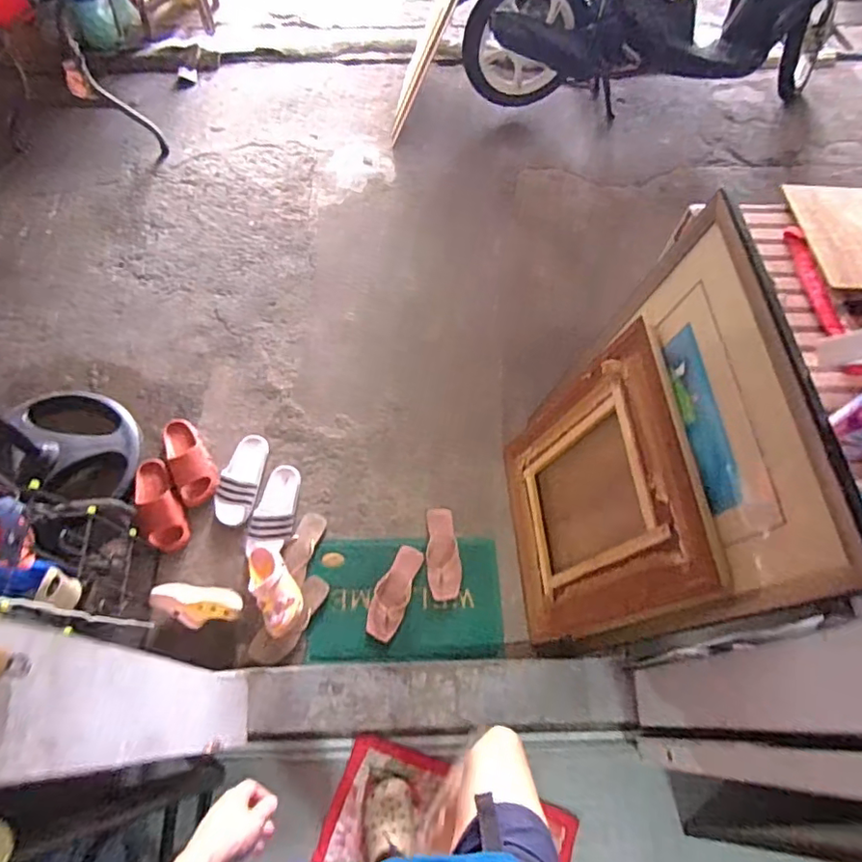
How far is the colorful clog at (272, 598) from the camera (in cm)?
141.6
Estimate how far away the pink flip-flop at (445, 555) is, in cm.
148.7
